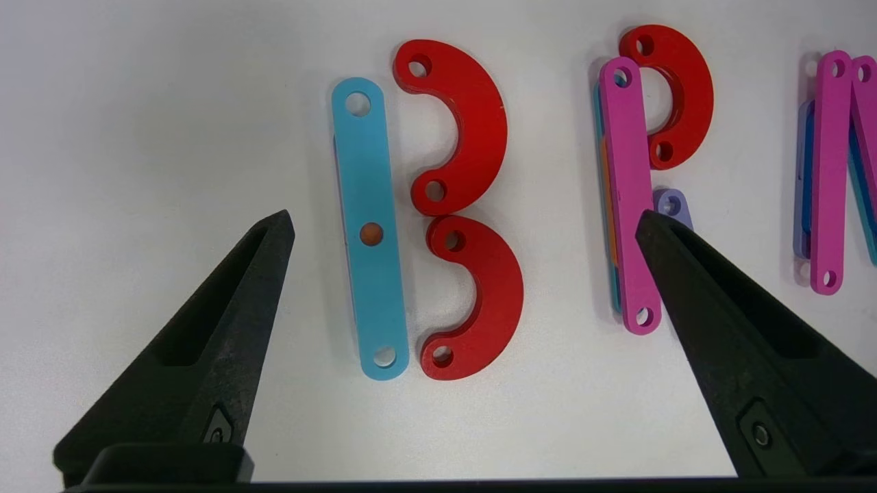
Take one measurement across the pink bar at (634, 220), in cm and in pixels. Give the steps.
True span ≈ 13.0 cm
Endpoints: (618, 57), (645, 333)
Apparent span = √((645 - 618)² + (333 - 57)²) = 277 px
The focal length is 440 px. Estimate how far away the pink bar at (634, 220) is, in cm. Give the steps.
Depth = focal length × true span / apparent span = 440 × 13.0 / 277 = 20.6 cm
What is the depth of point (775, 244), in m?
0.246
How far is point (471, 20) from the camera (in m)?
0.191
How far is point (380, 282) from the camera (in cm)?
17.8
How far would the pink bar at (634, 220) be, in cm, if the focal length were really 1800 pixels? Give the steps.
Depth = focal length × true span / apparent span = 1800 × 13.0 / 277 = 84.5 cm
